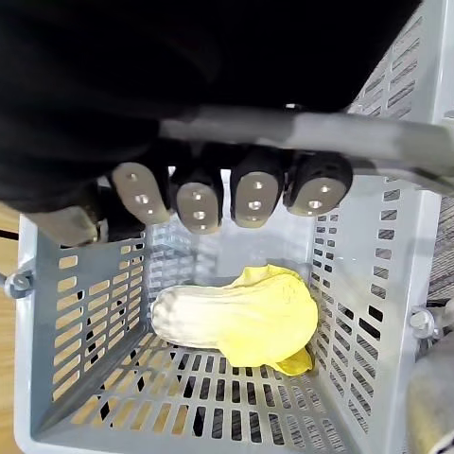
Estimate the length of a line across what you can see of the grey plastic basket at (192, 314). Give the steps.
Actual size: about 23.4 cm
Endpoints: (17, 314), (409, 314)
Apparent size = 409 - 17 = 392 px
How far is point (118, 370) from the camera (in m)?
0.276
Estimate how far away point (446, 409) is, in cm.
10.5
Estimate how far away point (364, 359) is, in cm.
19.9
